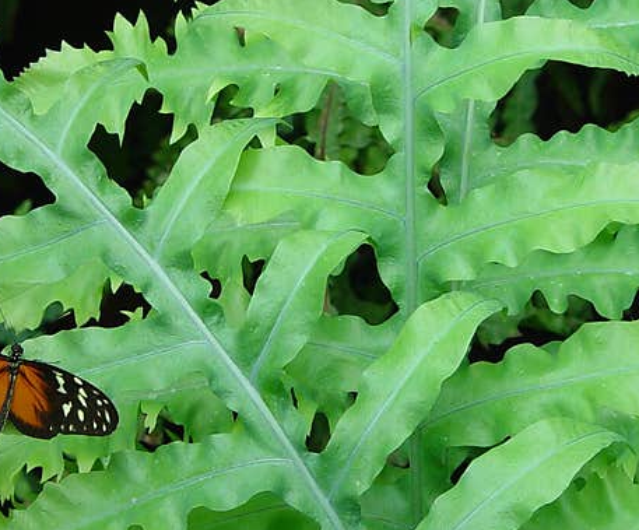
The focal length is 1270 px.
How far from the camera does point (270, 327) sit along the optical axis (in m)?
0.82

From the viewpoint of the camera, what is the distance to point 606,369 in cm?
84

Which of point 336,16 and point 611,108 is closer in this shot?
point 336,16

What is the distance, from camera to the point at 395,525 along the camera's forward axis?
3.06ft

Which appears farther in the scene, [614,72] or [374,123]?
[614,72]

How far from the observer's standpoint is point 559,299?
3.05 feet

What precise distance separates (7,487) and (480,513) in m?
0.37

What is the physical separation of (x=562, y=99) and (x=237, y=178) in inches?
51.5

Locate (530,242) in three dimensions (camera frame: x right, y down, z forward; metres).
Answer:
(0.14, -0.02, 0.86)

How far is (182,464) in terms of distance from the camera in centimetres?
81

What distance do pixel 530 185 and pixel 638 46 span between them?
18 centimetres

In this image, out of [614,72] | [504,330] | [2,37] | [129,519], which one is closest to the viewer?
[129,519]

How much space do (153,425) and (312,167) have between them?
224 mm

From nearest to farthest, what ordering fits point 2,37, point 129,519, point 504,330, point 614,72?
1. point 129,519
2. point 504,330
3. point 614,72
4. point 2,37

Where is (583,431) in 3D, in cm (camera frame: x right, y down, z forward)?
(16, 10, 78)

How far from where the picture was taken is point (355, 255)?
5.44ft

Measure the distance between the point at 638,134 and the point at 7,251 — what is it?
47 centimetres

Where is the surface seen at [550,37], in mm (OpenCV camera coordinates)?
(152, -150, 833)

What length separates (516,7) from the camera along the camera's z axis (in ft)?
6.07

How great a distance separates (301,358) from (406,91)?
207 mm

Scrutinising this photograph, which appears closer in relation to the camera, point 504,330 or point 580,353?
point 580,353

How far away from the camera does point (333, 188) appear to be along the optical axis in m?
0.90

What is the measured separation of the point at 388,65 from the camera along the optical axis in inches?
34.9
